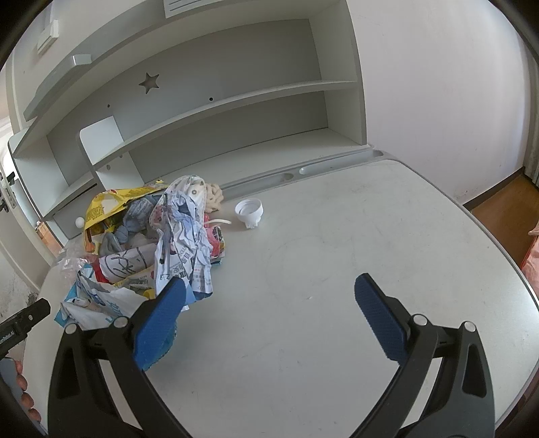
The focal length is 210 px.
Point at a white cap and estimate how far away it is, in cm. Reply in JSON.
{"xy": [249, 209], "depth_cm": 24.4}
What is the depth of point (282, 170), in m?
0.324
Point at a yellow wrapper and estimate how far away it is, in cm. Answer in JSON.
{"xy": [111, 205], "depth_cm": 17.5}
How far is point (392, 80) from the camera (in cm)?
42.2
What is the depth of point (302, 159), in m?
0.343
